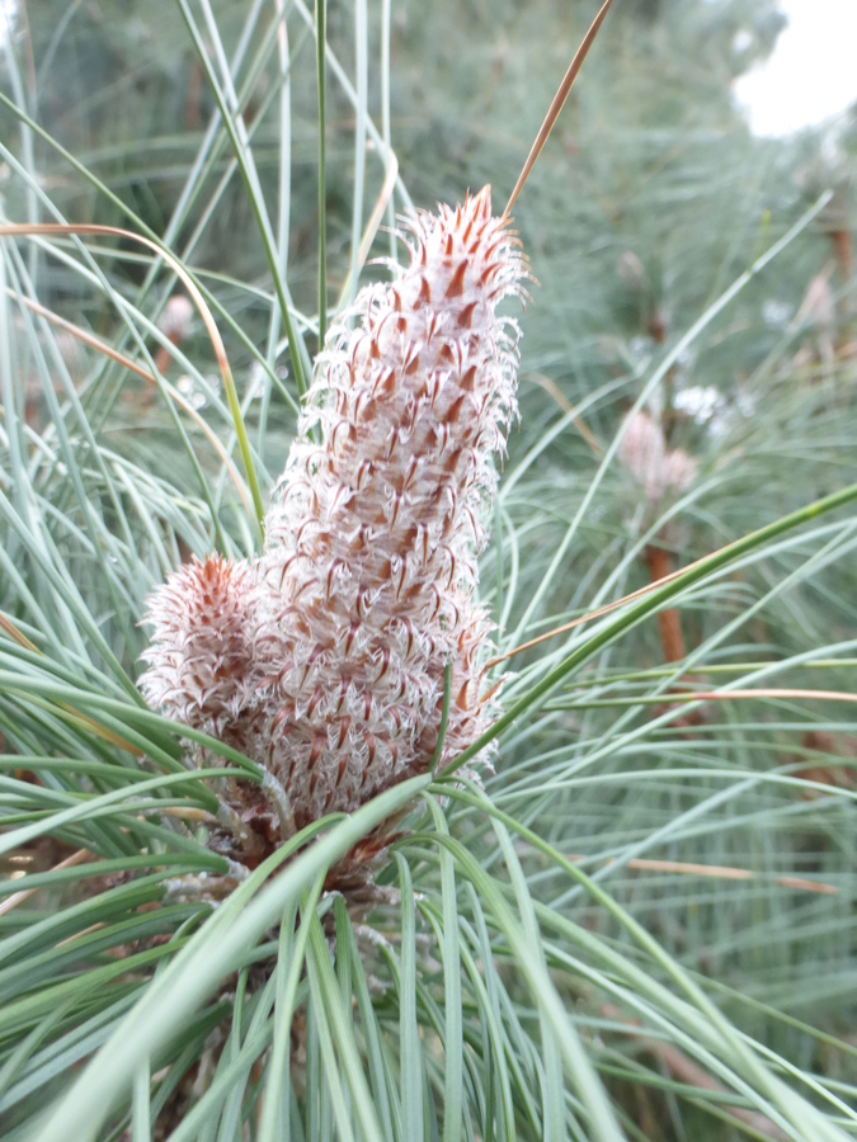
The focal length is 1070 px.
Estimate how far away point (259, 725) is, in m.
0.146
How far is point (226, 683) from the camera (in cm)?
14.1
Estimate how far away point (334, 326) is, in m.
0.148
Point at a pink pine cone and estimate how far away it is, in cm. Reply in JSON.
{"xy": [381, 533], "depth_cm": 13.4}
